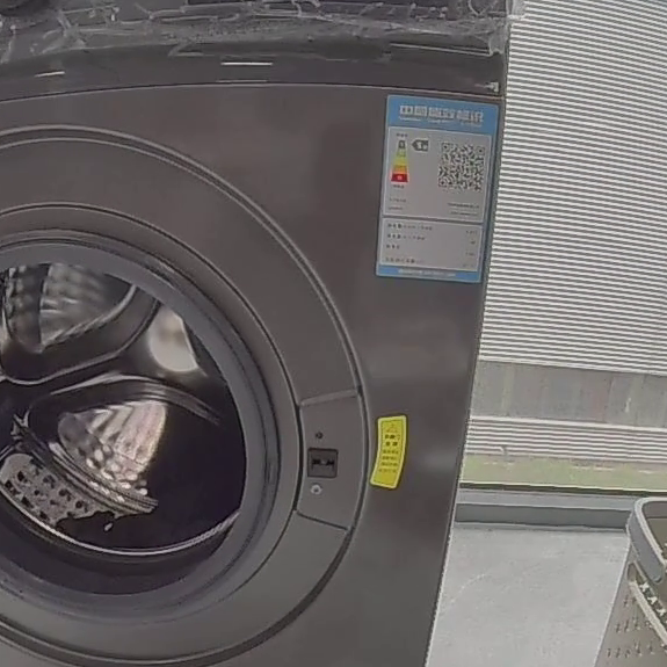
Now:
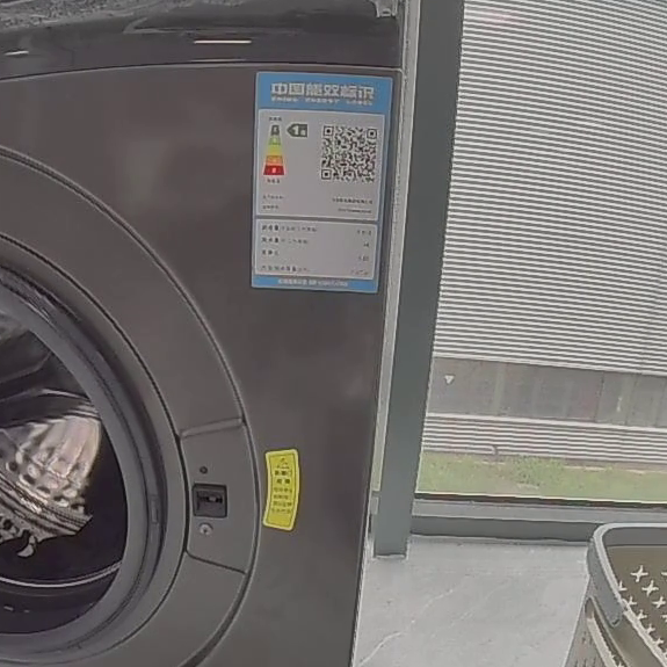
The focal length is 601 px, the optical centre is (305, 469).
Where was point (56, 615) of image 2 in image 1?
[157, 577]
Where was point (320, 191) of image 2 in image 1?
[437, 197]
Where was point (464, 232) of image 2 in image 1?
[496, 233]
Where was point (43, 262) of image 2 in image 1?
[185, 249]
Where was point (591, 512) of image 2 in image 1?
[616, 500]
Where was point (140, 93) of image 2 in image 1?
[286, 106]
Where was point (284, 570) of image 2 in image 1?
[383, 527]
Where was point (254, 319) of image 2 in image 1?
[373, 303]
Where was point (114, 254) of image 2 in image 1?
[253, 244]
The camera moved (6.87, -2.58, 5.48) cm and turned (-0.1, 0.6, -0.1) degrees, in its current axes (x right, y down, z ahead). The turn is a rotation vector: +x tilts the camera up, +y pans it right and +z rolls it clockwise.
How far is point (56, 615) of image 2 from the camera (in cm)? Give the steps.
Same point in image 1: (157, 577)
Lens distortion: too large to triangulate
Estimated depth ~ 47.0 cm
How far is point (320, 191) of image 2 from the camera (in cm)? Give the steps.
Same point in image 1: (437, 197)
Lens distortion: too large to triangulate
Estimated depth ~ 28.9 cm
